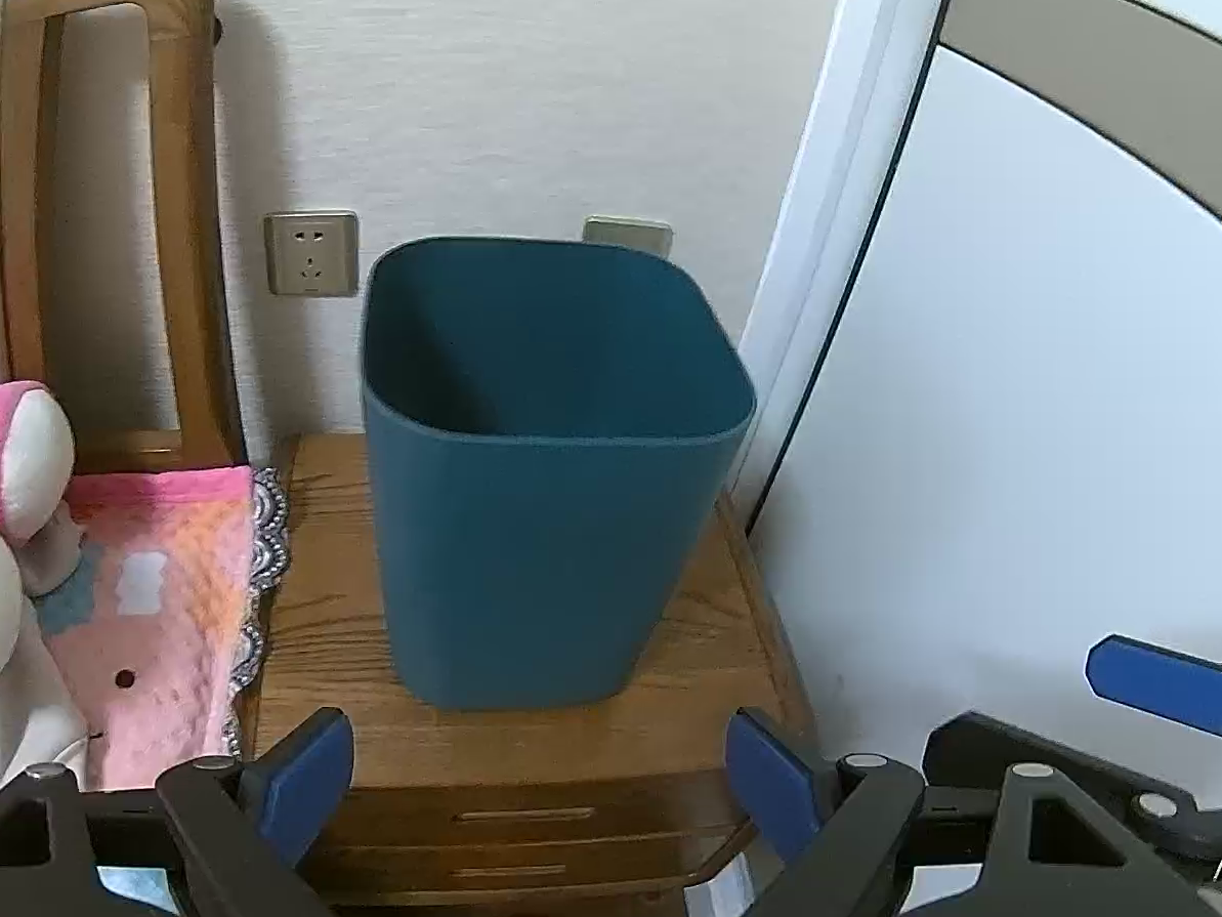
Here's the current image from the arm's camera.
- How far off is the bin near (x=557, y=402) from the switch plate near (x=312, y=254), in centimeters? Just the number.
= 25.8
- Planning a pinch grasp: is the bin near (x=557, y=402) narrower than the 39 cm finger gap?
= Yes.
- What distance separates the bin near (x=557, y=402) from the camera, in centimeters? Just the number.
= 57.8
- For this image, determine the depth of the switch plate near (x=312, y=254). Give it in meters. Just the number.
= 0.618
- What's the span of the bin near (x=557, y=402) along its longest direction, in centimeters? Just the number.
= 32.9
